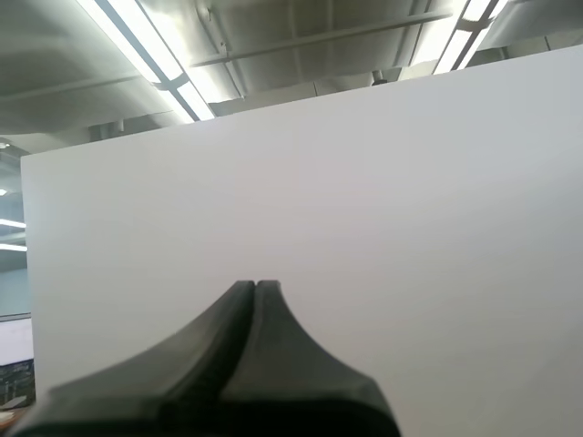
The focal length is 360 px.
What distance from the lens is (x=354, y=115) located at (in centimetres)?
59.9

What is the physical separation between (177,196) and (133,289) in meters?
0.170

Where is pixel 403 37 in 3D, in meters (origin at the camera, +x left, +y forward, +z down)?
(-0.684, 2.288, -1.170)

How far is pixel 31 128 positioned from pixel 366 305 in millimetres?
3250

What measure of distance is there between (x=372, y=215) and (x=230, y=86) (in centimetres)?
234.1

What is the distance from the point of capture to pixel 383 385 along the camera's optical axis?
1.717 feet

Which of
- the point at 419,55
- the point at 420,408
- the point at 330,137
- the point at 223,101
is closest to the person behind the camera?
the point at 420,408

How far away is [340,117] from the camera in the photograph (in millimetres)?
601

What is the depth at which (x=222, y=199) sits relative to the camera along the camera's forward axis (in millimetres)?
596

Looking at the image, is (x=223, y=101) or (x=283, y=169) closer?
(x=283, y=169)

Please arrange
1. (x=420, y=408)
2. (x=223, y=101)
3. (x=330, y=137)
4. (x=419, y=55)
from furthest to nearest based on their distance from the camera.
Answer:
(x=223, y=101) > (x=419, y=55) > (x=330, y=137) > (x=420, y=408)

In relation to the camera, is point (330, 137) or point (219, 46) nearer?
point (330, 137)

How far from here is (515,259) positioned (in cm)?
53.3

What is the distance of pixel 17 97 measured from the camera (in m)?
2.336

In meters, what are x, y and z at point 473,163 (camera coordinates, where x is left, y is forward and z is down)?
(-0.279, 0.562, -0.086)

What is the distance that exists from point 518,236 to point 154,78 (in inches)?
86.44

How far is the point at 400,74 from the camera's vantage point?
297.6 centimetres

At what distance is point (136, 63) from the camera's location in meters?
2.016

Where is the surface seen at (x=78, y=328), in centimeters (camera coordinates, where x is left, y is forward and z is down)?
(36.2, 58.0, 18.4)

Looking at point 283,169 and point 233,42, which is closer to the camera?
point 283,169

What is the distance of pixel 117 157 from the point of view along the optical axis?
632 mm

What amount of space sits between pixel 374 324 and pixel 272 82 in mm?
2399

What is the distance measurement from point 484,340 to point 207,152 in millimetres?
534
